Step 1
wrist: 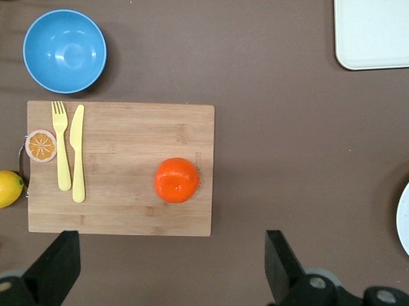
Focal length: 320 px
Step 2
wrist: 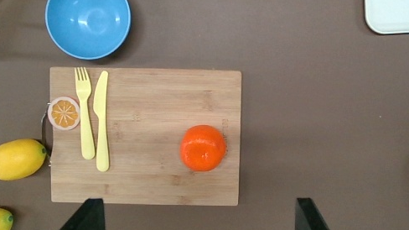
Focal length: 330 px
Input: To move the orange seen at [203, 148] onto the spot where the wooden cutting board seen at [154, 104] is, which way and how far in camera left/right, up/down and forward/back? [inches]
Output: left by 3.4 inches, up by 2.5 inches, forward by 2.3 inches
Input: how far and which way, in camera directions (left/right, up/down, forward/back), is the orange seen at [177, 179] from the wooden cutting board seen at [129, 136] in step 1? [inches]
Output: right by 3.4 inches, down by 2.5 inches, back by 2.3 inches
